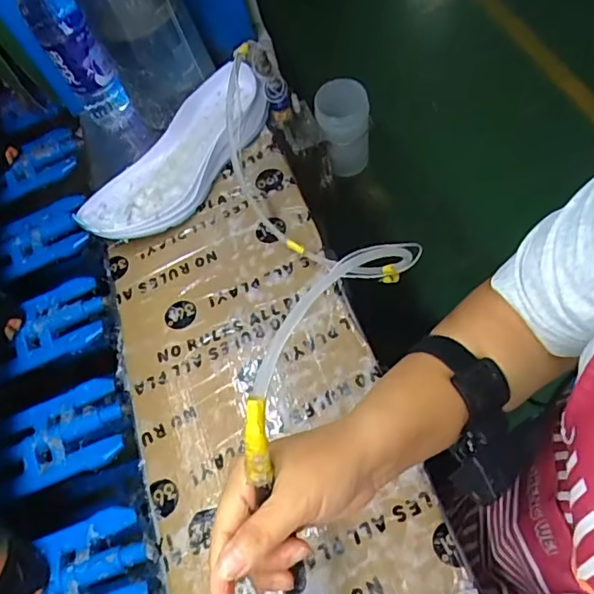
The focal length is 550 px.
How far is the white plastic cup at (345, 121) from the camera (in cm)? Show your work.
Opposite edges: (342, 77), (342, 177)
True span: about 14.8 cm
Span in pixels = 177 - 77 = 100 px
Depth = focal length * true span / span in pixels = 550 * 14.8 / 100 = 81.4 cm
